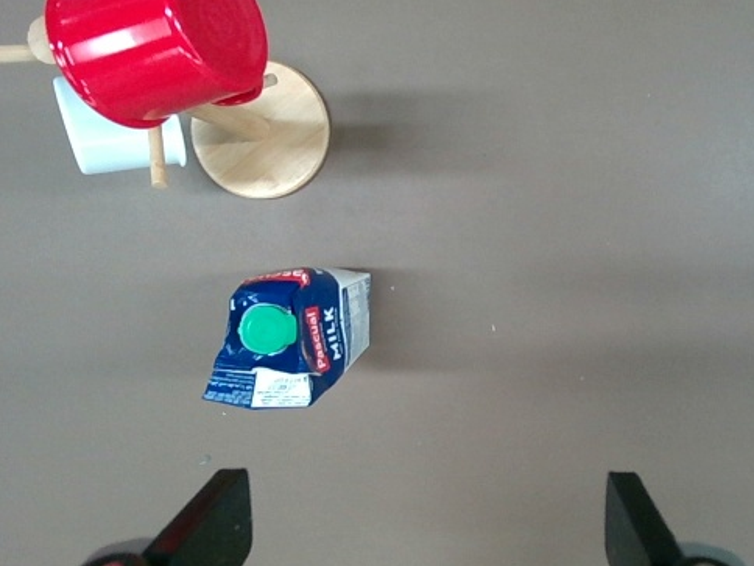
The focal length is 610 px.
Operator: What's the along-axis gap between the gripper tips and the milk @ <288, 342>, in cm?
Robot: 21.9 centimetres more.
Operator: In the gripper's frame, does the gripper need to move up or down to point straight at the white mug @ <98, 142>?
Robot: In gripper coordinates, the vertical direction toward the white mug @ <98, 142> is up.
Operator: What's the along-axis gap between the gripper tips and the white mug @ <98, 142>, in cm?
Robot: 24.5 centimetres more.
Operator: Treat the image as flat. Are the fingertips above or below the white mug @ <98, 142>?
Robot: In the image, the fingertips are below the white mug @ <98, 142>.
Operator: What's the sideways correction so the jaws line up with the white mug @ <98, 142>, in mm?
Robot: 233 millimetres to the left to line up with the white mug @ <98, 142>.
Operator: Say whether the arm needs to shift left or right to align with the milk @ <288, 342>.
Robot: From what I can see, left.
